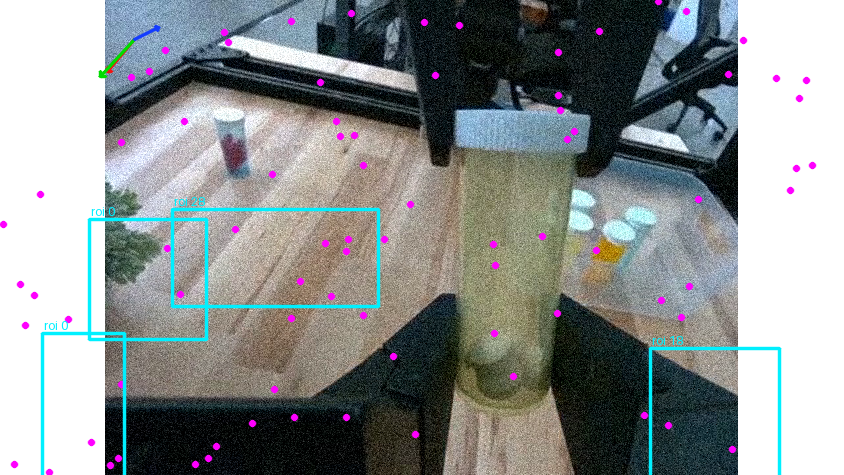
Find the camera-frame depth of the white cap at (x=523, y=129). about 0.075 m
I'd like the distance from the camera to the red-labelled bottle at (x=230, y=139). about 0.423 m
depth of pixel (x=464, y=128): about 0.081 m
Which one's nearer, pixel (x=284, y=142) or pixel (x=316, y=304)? pixel (x=316, y=304)
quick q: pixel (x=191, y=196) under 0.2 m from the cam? no
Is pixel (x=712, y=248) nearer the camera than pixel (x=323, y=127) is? yes
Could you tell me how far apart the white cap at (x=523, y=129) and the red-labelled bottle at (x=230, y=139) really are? about 0.406 m
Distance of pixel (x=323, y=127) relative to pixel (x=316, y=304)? about 0.283 m
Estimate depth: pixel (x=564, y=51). about 0.482 m
